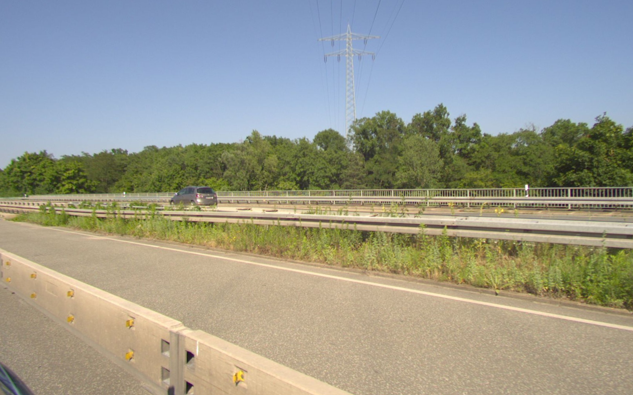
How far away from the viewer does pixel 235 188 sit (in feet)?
226

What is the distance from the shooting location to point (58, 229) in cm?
1876

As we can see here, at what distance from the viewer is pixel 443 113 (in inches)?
2952

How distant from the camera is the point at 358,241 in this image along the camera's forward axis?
833cm

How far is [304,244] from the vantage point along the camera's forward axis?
9.12 meters

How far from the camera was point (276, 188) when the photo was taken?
71.0 meters

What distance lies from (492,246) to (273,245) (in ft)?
14.6

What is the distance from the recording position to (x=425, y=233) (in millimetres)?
7419

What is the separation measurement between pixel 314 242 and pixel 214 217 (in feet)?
12.8

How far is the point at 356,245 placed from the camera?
27.9 feet

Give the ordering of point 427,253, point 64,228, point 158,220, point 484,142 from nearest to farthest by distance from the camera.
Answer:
point 427,253, point 158,220, point 64,228, point 484,142

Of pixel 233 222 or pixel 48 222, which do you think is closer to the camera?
pixel 233 222

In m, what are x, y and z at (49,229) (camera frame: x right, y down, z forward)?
(-12.60, 1.48, 18.64)

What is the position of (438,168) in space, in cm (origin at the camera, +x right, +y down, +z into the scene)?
(2079, -483, 6606)

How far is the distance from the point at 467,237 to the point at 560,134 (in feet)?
244

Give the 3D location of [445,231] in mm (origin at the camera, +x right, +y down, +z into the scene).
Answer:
(2394, 617, 7240)

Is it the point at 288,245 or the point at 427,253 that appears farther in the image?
the point at 288,245

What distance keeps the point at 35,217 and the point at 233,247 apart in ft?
61.3

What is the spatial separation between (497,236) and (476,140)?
75.6 m

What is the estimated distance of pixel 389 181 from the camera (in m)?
71.2

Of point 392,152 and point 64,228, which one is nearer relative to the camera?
point 64,228

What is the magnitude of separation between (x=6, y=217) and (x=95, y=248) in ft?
72.3

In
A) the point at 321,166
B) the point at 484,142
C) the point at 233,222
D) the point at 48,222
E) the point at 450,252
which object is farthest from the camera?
the point at 484,142
